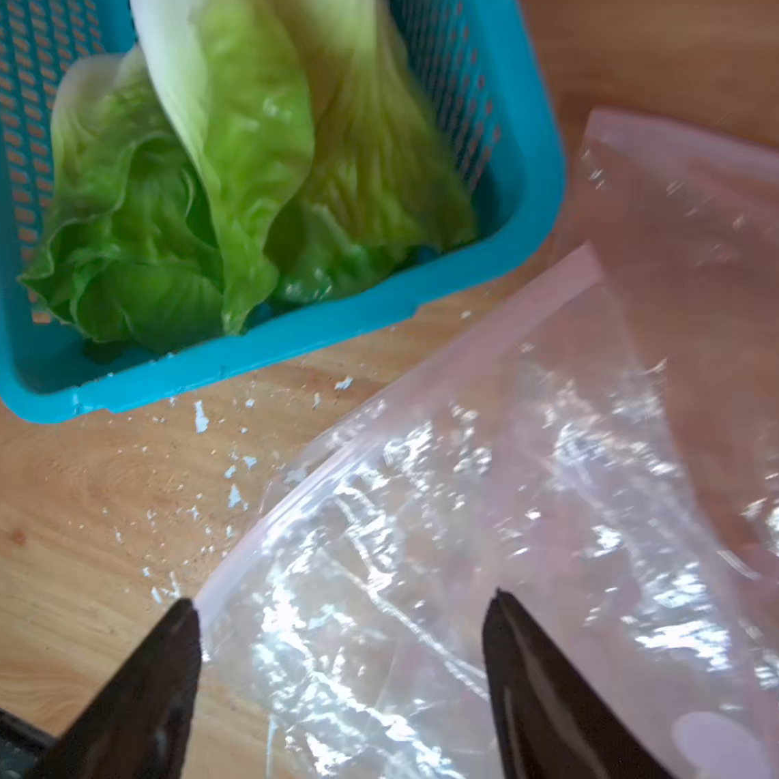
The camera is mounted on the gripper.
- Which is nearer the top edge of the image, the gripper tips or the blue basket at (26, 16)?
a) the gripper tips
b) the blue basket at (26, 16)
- b
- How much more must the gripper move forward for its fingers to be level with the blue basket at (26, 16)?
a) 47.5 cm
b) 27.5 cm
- b
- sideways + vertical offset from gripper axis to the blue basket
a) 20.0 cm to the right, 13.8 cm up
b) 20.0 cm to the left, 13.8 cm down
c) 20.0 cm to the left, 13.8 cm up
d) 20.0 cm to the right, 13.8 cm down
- c
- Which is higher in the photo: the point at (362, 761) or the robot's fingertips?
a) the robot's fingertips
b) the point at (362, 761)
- a
